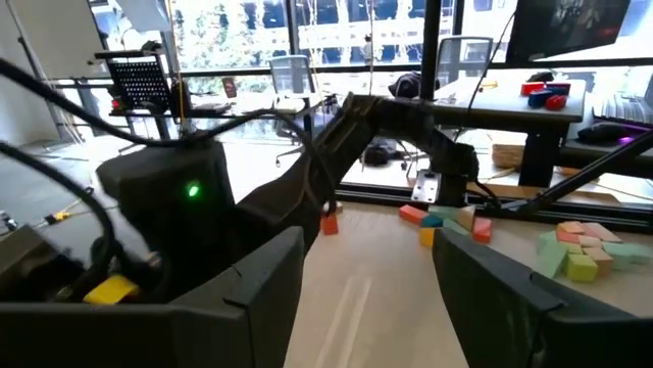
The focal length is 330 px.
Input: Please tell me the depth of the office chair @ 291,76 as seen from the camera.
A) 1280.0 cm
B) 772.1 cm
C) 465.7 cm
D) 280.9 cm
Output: D) 280.9 cm
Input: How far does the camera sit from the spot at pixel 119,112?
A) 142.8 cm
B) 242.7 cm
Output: B) 242.7 cm
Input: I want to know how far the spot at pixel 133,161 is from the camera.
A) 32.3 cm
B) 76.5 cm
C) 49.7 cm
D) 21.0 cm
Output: D) 21.0 cm
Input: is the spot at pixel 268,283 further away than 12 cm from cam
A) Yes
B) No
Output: B) No
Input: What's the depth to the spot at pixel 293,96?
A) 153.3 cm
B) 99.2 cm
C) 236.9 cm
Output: C) 236.9 cm
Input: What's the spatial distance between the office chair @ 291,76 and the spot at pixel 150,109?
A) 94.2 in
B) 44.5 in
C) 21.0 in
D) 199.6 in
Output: B) 44.5 in
